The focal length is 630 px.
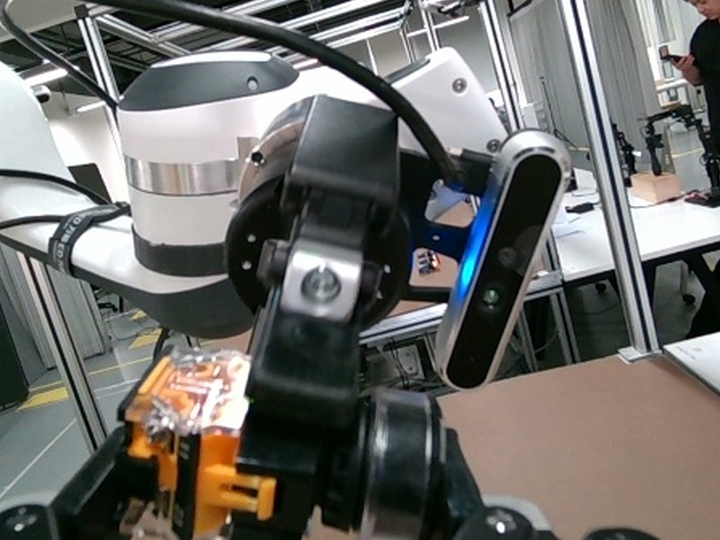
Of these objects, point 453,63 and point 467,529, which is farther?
point 453,63

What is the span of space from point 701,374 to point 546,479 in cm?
39.3

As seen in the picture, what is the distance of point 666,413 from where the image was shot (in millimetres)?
1078

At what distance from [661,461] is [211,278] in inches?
34.50

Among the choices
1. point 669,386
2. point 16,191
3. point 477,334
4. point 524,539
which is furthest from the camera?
point 669,386

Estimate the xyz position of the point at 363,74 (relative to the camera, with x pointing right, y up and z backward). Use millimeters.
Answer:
(1, 59, -184)

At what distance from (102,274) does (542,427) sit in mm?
942

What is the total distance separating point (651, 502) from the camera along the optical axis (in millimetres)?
885

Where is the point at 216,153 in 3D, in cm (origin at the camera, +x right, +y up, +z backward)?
(-6.4, 5.2, -27.2)

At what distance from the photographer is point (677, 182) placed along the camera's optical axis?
247.7cm

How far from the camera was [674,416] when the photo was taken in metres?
1.06

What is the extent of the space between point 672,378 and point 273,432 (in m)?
1.22

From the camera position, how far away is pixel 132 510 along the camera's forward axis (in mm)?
138

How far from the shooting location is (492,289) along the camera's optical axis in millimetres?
219

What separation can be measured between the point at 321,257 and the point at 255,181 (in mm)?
69

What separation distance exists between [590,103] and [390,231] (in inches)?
44.81

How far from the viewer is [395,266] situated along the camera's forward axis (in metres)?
0.20

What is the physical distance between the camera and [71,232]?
0.37 metres

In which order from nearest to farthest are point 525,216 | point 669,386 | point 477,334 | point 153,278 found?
1. point 525,216
2. point 477,334
3. point 153,278
4. point 669,386

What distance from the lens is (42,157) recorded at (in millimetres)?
435

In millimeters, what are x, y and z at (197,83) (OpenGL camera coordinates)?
(-73, 84, -271)

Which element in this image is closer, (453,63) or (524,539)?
(524,539)
